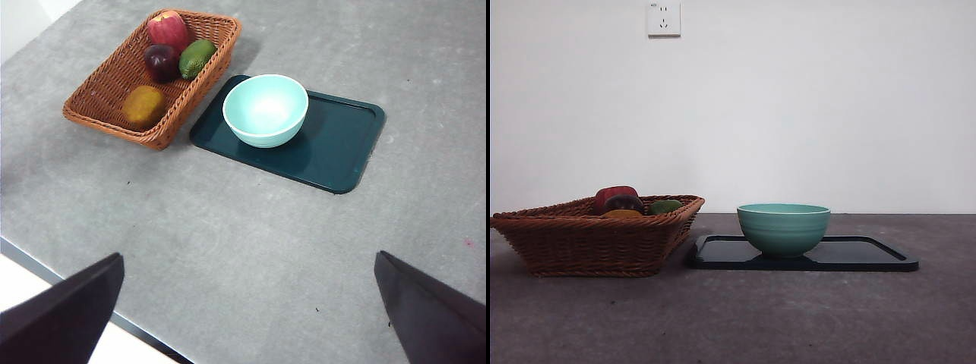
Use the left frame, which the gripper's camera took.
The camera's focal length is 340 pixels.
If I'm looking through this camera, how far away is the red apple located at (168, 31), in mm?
Approximately 590 mm.

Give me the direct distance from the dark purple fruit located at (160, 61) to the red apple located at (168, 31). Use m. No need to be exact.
Approximately 0.07 m.

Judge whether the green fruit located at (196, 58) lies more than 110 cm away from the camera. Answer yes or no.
No.

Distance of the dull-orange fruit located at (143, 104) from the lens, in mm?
Approximately 522 mm.

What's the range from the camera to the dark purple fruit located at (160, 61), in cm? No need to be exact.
Approximately 56 cm.

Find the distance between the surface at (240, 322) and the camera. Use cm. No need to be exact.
Approximately 38 cm.

